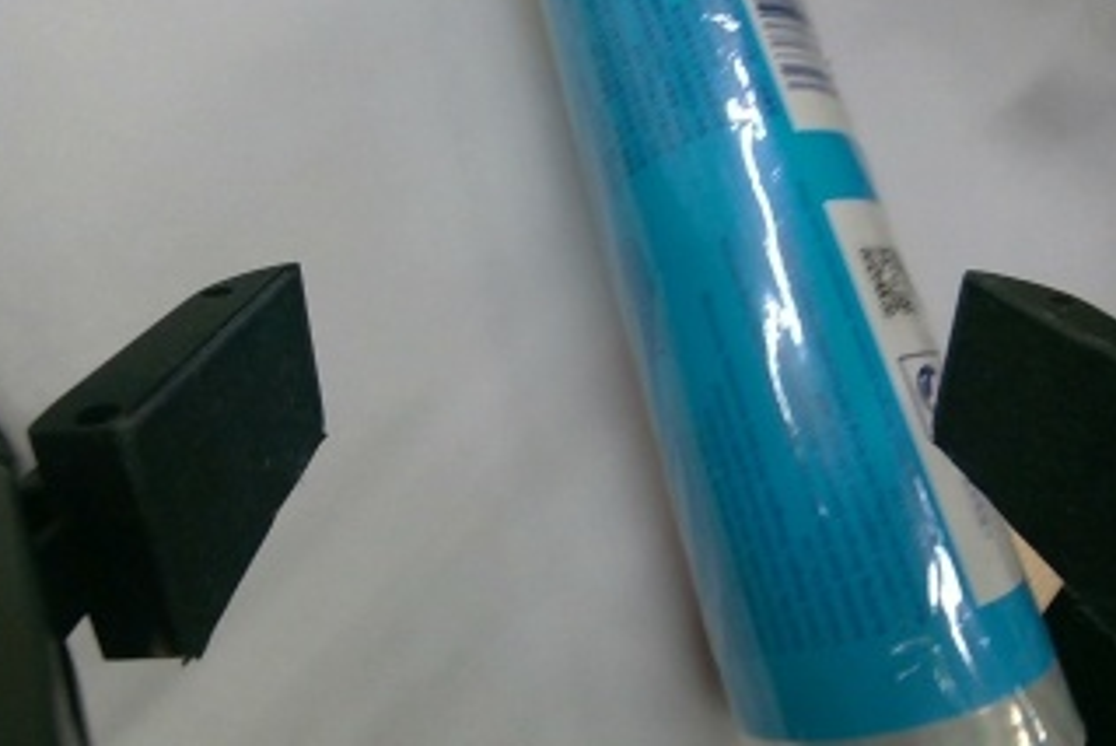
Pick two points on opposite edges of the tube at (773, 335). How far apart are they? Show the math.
Real size ~ 5.5 cm
Endpoints: (644, 385), (912, 282)
Apparent size = sqrt((912 - 644)**2 + (385 - 282)**2) = 287 px
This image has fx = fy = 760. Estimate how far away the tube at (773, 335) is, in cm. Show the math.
Distance = focal length * real size / apparent size = 760 * 5.5 / 287 = 14.6 cm
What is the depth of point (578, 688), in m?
0.172
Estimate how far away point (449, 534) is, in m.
0.178
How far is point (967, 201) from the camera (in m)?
0.214
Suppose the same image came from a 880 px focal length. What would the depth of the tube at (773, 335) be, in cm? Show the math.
Distance = focal length * real size / apparent size = 880 * 5.5 / 287 = 16.9 cm
